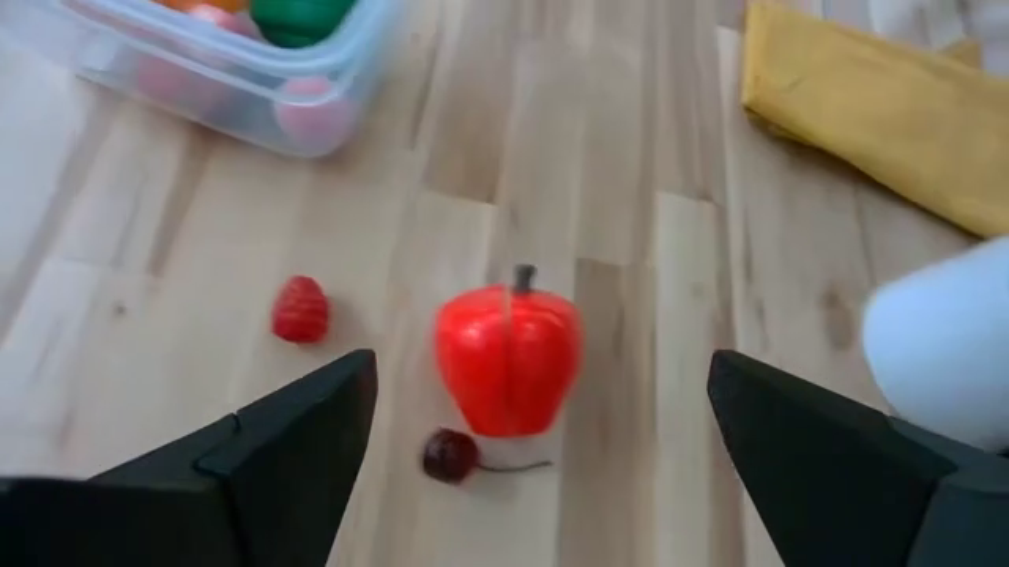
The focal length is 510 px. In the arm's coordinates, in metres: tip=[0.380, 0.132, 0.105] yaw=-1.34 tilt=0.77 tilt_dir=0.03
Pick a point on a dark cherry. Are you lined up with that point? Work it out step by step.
Dark cherry: pixel (450, 448)
Spot straight below the gripper: (490, 429)
Offset right in the picture ≈ -0.014 m
Offset up in the picture ≈ -0.006 m
Picture right, in the arm's axes = (cos(yaw), sin(yaw)) = (cos(-1.34), sin(-1.34)) = (0.229, -0.973)
Picture up, in the arm's axes = (-sin(yaw), cos(yaw)) = (0.973, 0.229)
Move = offset right · picture right + offset up · picture up = -0.014 · (0.229, -0.973) + (-0.006) · (0.973, 0.229) = (-0.009, 0.012) m
Goal = tip + move = (0.380, 0.132) + (-0.009, 0.012) = (0.371, 0.144) m
Length of the move = √((-0.009)² + 0.012²) = 0.015 m
Lined up (within 0.02 m)? 0.015 < 0.02, so yes
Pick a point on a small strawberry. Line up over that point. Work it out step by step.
Small strawberry: pixel (300, 306)
Spot straight below the gripper: (490, 429)
Offset right in the picture ≈ -0.075 m
Offset up in the picture ≈ 0.045 m
Picture right, in the arm's axes = (cos(yaw), sin(yaw)) = (cos(-1.34), sin(-1.34)) = (0.229, -0.973)
Picture up, in the arm's axes = (-sin(yaw), cos(yaw)) = (0.973, 0.229)
Move = offset right · picture right + offset up · picture up = -0.075 · (0.229, -0.973) + 0.045 · (0.973, 0.229) = (0.027, 0.083) m
Goal = tip + move = (0.380, 0.132) + (0.027, 0.083) = (0.407, 0.215) m
Length of the move = √(0.027² + 0.083²) = 0.087 m
Lined up before the move (within 0.02 m)? 0.087 ≥ 0.02, so no
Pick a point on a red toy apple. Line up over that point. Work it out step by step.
Red toy apple: pixel (506, 328)
Spot straight below the gripper: (490, 429)
Offset right in the picture ≈ 0.002 m
Offset up in the picture ≈ 0.032 m
Picture right, in the arm's axes = (cos(yaw), sin(yaw)) = (cos(-1.34), sin(-1.34)) = (0.229, -0.973)
Picture up, in the arm's axes = (-sin(yaw), cos(yaw)) = (0.973, 0.229)
Move = offset right · picture right + offset up · picture up = 0.002 · (0.229, -0.973) + 0.032 · (0.973, 0.229) = (0.032, 0.005) m
Goal = tip + move = (0.380, 0.132) + (0.032, 0.005) = (0.412, 0.137) m
Length of the move = √(0.032² + 0.005²) = 0.032 m
Lined up before the move (within 0.02 m)? 0.032 ≥ 0.02, so no
